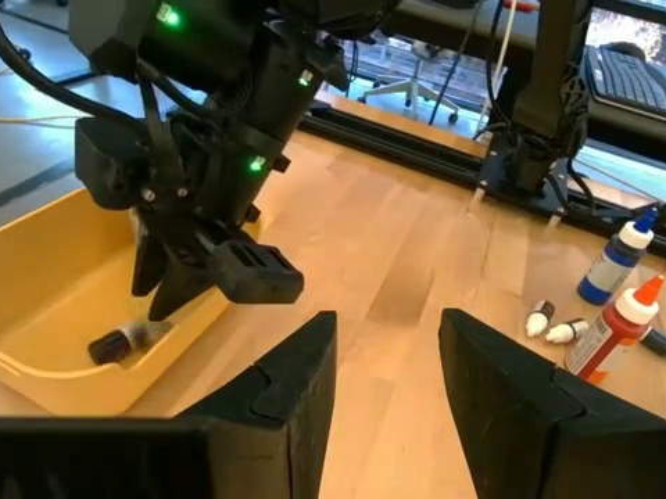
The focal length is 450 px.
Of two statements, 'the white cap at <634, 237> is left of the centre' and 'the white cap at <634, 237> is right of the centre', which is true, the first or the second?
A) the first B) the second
B)
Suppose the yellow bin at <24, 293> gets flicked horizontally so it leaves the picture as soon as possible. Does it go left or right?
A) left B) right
A)
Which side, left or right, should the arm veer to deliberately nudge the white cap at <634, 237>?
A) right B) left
A)
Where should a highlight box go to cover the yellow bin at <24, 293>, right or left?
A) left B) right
A)
